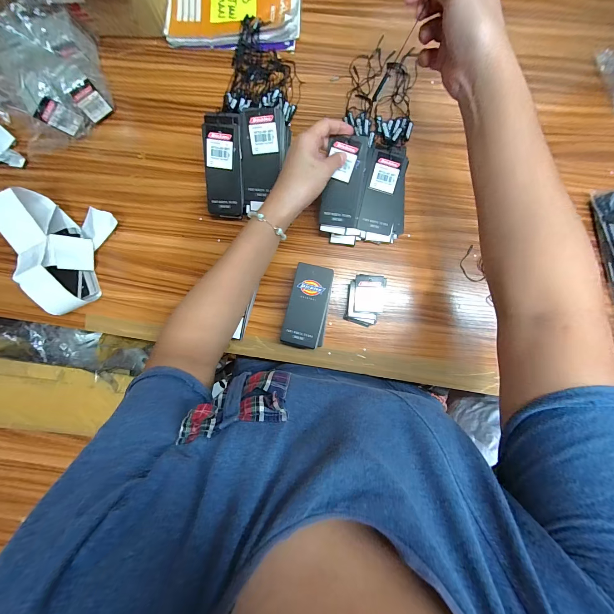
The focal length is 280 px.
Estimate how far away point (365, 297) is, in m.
0.376
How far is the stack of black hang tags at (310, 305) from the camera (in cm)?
39.2
